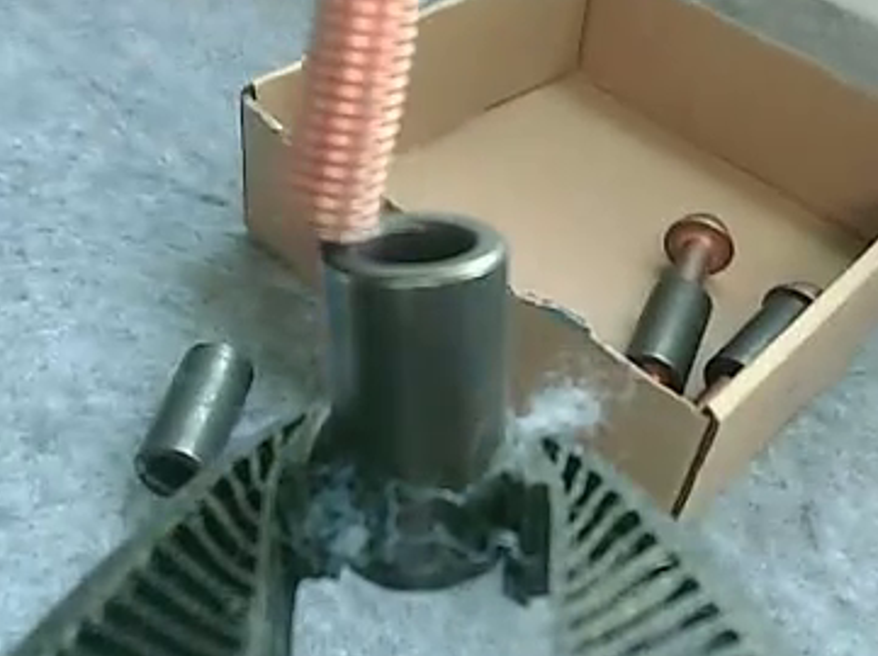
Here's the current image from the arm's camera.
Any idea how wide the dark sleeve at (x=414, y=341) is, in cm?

1.7 centimetres

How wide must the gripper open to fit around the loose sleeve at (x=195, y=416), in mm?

17 millimetres

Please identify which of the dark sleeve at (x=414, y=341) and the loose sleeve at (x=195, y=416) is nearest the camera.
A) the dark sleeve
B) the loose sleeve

A

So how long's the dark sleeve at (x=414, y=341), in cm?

2.5 centimetres

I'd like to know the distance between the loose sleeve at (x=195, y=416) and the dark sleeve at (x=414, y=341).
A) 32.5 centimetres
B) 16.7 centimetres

B

